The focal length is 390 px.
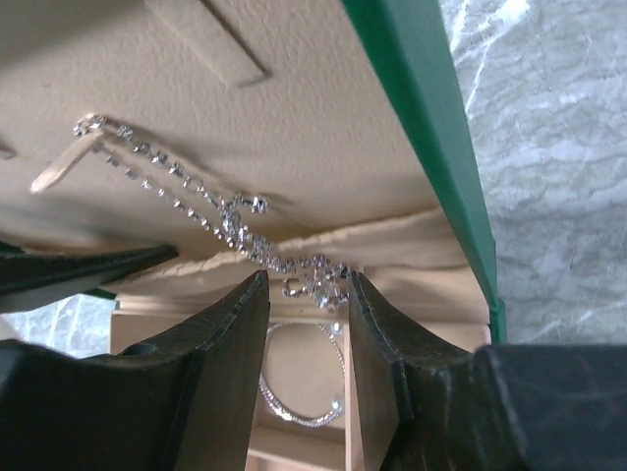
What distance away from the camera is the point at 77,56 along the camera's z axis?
69 millimetres

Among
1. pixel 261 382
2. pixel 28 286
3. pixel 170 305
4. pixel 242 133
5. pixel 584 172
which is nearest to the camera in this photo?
pixel 242 133

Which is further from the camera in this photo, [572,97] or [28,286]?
[572,97]

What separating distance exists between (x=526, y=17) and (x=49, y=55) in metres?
0.23

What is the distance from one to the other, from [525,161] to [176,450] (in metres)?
0.20

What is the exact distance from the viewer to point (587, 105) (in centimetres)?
18.6

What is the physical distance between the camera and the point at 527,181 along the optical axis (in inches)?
7.70

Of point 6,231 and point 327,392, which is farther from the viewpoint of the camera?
point 327,392

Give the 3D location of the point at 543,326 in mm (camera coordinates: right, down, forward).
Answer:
(114, 45, 187)

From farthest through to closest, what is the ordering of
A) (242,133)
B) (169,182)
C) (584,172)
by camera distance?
(584,172) > (169,182) > (242,133)

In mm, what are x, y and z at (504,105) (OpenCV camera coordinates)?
(103, -70, 204)

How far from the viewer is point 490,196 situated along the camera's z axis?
20.3cm

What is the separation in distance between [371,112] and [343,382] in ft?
0.62

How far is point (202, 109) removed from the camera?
0.262ft

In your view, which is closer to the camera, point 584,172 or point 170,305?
point 584,172

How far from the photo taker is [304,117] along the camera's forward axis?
7.8 centimetres

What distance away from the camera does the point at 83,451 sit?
4.2 centimetres

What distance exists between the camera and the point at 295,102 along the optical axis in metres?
0.07

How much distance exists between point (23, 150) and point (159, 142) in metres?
0.04

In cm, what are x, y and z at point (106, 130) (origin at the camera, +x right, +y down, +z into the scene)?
(-4.8, -2.4, 8.9)

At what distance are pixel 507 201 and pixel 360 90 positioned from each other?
161 mm

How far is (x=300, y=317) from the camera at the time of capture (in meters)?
0.20

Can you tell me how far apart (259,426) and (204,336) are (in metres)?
0.20
